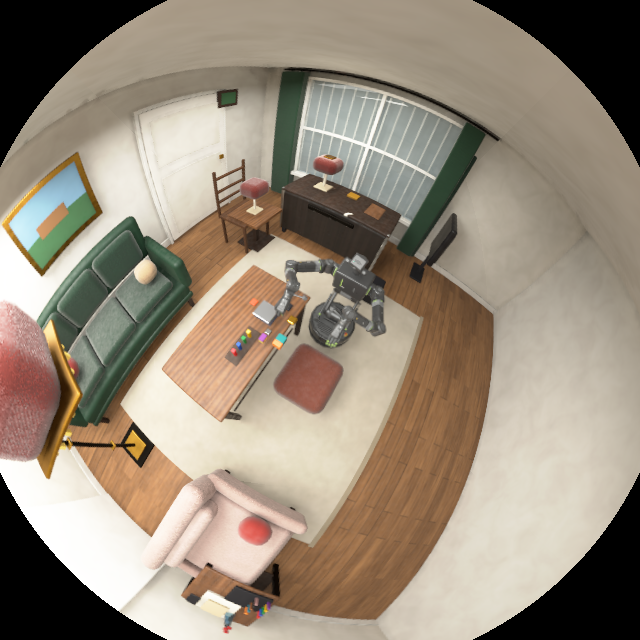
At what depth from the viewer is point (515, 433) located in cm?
162.1

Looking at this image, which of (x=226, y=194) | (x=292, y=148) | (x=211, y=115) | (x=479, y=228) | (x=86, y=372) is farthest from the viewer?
(x=226, y=194)

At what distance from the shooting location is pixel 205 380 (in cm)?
135.5

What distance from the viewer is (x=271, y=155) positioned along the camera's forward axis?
10.910 ft

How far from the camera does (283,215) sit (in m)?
2.971

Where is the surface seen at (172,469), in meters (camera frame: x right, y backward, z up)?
(-1.573, -1.492, -1.594)

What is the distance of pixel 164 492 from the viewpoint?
4.339 feet

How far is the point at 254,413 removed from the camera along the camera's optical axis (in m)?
1.981

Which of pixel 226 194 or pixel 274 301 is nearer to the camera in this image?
pixel 274 301

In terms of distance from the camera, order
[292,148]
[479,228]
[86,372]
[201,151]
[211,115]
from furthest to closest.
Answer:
1. [292,148]
2. [479,228]
3. [201,151]
4. [211,115]
5. [86,372]

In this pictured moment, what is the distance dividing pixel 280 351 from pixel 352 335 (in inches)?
35.23

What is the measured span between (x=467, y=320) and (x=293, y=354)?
10.150 feet

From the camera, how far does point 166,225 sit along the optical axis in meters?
2.483

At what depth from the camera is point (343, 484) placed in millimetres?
1764

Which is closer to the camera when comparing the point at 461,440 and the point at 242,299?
the point at 242,299

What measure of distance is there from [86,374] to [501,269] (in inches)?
237.65

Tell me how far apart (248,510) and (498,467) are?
2855mm

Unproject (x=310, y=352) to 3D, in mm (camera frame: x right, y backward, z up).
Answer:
(-94, -2094, -321)

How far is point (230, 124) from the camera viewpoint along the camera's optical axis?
2.237 meters

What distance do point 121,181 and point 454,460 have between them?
559.9 centimetres

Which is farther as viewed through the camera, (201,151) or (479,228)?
(479,228)

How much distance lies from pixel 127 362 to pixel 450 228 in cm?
421.7

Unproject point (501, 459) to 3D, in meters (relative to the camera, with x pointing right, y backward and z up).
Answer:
(2.298, -1.580, -1.766)
